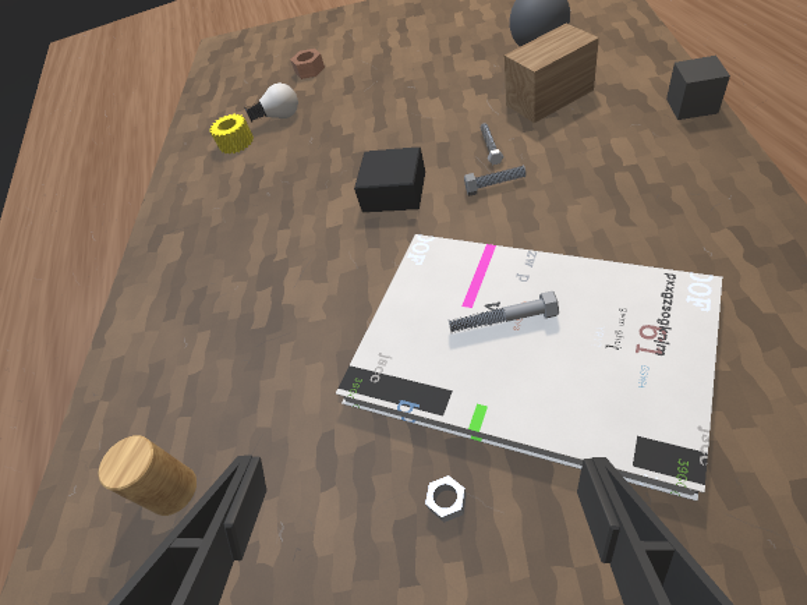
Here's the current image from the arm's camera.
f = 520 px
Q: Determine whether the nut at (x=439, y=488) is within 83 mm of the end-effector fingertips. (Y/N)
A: N
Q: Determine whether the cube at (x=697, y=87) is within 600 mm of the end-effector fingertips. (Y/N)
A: Y
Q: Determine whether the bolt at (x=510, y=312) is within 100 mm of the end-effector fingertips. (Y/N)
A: N
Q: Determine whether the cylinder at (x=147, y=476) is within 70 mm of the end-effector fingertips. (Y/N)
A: N
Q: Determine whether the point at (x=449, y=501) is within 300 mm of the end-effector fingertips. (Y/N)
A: Y
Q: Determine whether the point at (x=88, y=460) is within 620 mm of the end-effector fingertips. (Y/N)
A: Y
